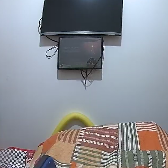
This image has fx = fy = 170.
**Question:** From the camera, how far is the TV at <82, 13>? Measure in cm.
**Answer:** About 140.9 centimeters.

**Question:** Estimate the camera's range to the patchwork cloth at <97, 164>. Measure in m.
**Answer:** About 0.614 meters.

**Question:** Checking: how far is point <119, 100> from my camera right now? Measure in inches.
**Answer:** About 61.0 inches.

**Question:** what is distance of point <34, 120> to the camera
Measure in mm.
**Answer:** About 1564 millimeters.

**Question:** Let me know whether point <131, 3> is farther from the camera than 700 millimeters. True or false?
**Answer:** True.

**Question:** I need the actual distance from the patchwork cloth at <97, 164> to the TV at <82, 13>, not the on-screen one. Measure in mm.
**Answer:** About 1254 millimeters.

